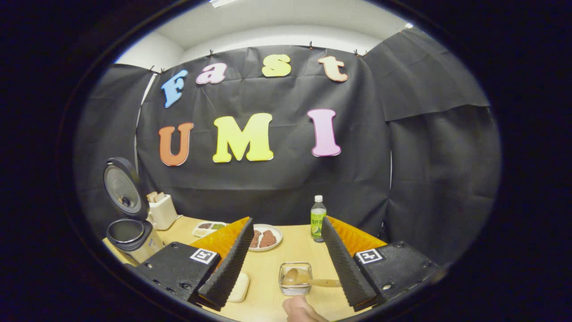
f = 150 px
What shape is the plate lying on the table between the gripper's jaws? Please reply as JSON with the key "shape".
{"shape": "round"}
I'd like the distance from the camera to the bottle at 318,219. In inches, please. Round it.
It's roughly 20 in from the lens.
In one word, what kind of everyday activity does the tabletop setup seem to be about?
Cooking
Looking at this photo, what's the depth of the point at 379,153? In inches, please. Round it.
Roughly 29 in.
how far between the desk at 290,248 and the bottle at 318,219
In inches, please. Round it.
My estimate is 7 in.
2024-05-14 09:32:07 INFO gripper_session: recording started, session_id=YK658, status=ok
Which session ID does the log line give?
The session ID in the log line is YK658.
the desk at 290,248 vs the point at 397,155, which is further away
The point at 397,155 is deeper.
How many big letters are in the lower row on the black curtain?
Three letters
